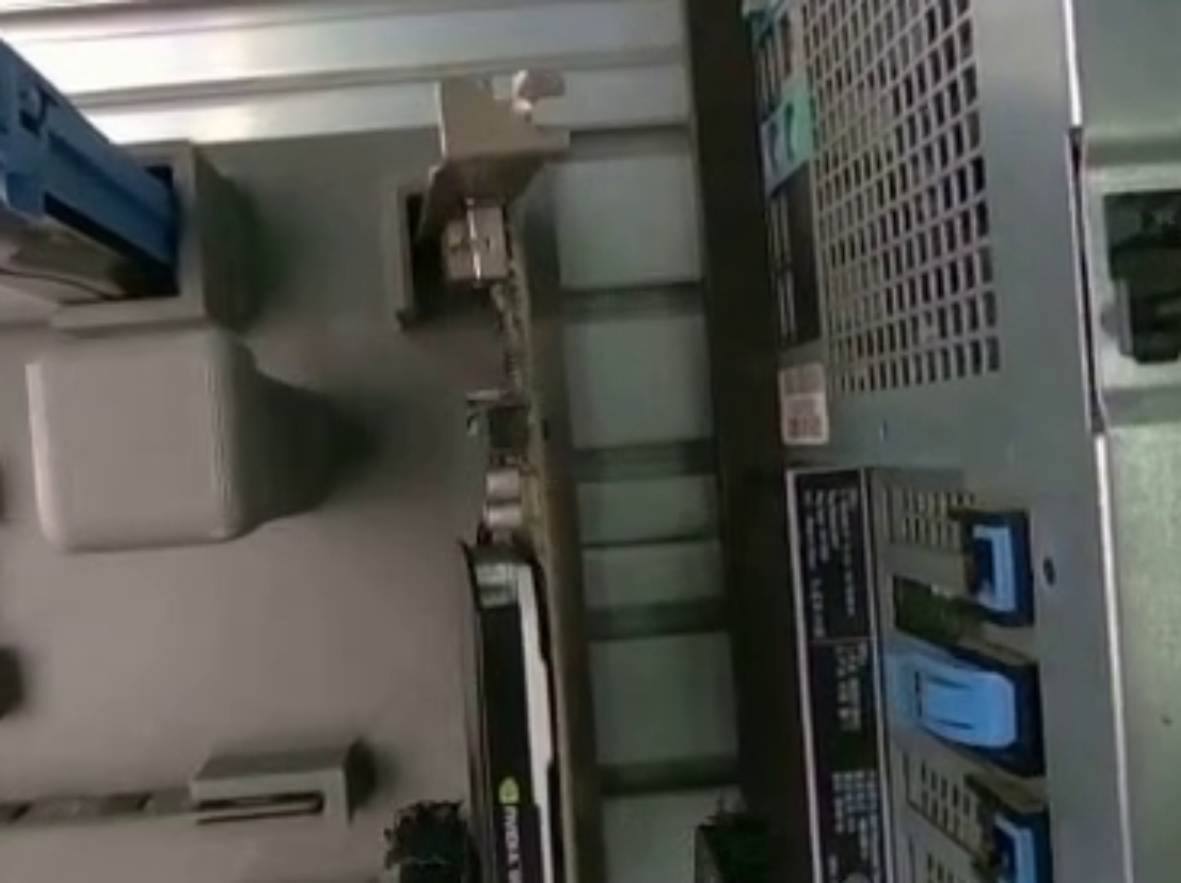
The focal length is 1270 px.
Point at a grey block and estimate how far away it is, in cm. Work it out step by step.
Location: (168, 443)
Opposite edges: (174, 327), (191, 544)
Span in the image = √((191 − 174)² + (544 − 327)²) = 218 px
Real span ≈ 2.9 cm
Distance from the camera = focal length × real span ÷ span in the image = 1270 × 2.9 ÷ 218 = 16.9 cm
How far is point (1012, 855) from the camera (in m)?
0.178
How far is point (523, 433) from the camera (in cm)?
23.4
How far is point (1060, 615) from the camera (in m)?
0.159
